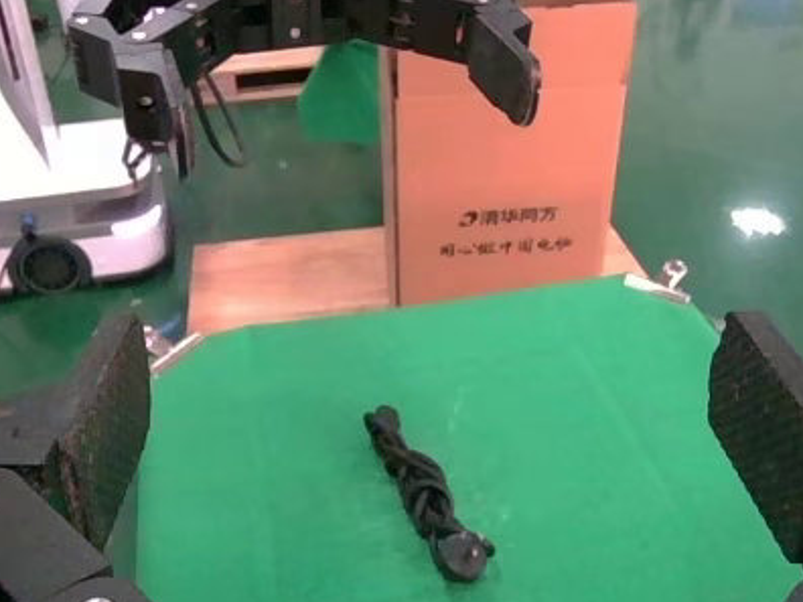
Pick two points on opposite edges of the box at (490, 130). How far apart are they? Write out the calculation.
Real size ≈ 41.0 cm
Edge pixels: (384, 135), (621, 125)
Apparent size = √((621 − 384)² + (135 − 125)²) = 237 px
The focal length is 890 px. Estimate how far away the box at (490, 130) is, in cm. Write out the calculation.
Depth = focal length × real size ÷ apparent size = 890 × 41.0 ÷ 237 = 154.0 cm
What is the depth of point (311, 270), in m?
2.233
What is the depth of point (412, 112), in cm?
147.8
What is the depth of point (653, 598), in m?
0.641
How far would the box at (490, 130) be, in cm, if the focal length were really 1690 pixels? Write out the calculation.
Depth = focal length × real size ÷ apparent size = 1690 × 41.0 ÷ 237 = 292.4 cm
